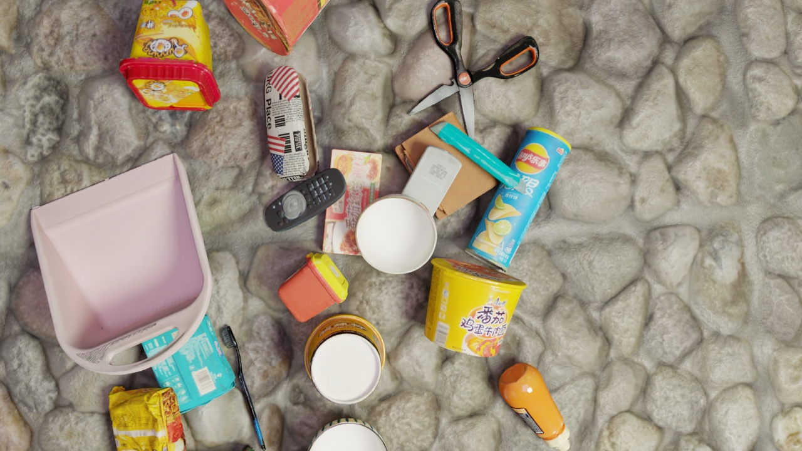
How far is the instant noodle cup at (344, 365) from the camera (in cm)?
79.9
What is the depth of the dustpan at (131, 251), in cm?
75.9
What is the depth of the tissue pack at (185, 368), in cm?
80.6
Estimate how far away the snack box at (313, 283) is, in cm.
81.1
